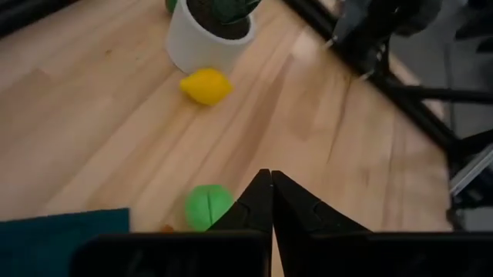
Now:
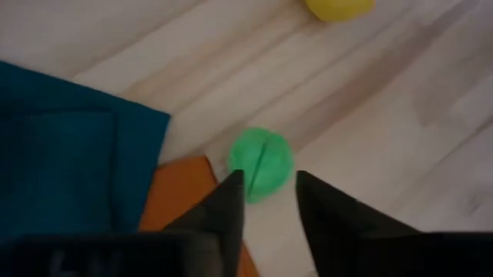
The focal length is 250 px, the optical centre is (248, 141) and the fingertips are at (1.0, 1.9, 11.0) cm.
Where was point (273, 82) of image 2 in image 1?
[194, 155]
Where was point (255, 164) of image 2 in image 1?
[207, 207]
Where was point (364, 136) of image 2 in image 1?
[272, 163]
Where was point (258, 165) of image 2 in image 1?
[209, 207]
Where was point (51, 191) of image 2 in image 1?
out of view
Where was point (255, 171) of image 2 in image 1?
[209, 210]
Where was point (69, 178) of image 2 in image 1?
out of view
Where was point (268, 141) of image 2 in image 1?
[209, 190]
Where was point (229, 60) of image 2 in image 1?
[157, 152]
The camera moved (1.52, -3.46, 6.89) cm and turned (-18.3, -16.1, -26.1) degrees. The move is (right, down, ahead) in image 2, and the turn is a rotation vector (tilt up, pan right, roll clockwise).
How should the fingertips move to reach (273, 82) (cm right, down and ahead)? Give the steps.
Match in image 1: (194, 155)
Lens distortion: small
Corrected for the turn = (194, 155) rotated by (18.3, 16.1, 26.1) degrees = (280, 66)
Disparity in y = 66 − 82 = -16 px
Pixels from centre = 66 − 141 = -75 px
Depth = (focal length × move down − pixels from centre × move ahead) ÷ disparity = (250 × (-3.46) − (-75) × 6.89) ÷ (-16) = (-865 − (-516.75)) ÷ (-16) = -348.25 ÷ (-16) = 21.8 cm
Right of the camera = (x − centre x) × depth ÷ focal length = (273 − 248) × 21.8 ÷ 250 = 2.2 cm
Down from the camera = (y − centre y) × depth ÷ focal length = (82 − 141) × 21.8 ÷ 250 = -5.1 cm
From the fingertips = (right, down, depth) − fingertips = (2.2, -5.1, 21.8) − (1.0, 1.9, 11.0) = (1.2, -7.0, 10.8) cm
Would the fingertips close on that exact spot? no
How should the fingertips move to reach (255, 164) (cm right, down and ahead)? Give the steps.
Match in image 1: (207, 207)
Lens distortion: small
Corrected for the turn = (207, 207) rotated by (18.3, 16.1, 26.1) degrees = (270, 119)
Disparity in y = 119 − 164 = -45 px
Pixels from centre = 119 − 141 = -22 px
Depth = (focal length × move down − pixels from centre × move ahead) ÷ disparity = (250 × (-3.46) − (-22) × 6.89) ÷ (-45) = (-865 − (-151.58)) ÷ (-45) = -713.42 ÷ (-45) = 15.9 cm
Right of the camera = (x − centre x) × depth ÷ focal length = (255 − 248) × 15.9 ÷ 250 = 0.4 cm
Down from the camera = (y − centre y) × depth ÷ focal length = (164 − 141) × 15.9 ÷ 250 = 1.5 cm
From the fingertips = (right, down, depth) − fingertips = (0.4, 1.5, 15.9) − (1.0, 1.9, 11.0) = (-0.6, -0.4, 4.9) cm
Would the fingertips close on that exact spot? no
